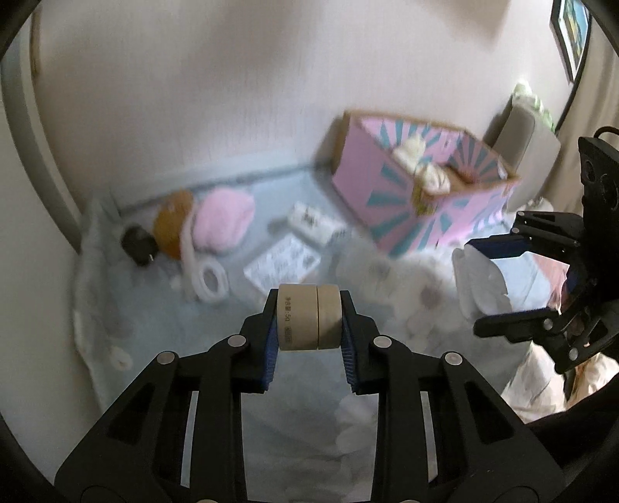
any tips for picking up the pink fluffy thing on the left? It looks soft, so pinch it gently and lift it clear of the items right beside it.
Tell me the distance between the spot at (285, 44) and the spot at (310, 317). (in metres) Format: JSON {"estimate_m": 0.240}
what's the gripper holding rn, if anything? It's holding a small tan cylindrical object between its two fingers.
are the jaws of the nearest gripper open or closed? partly open, closed onto an object
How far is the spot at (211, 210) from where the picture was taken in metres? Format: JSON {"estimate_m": 0.210}
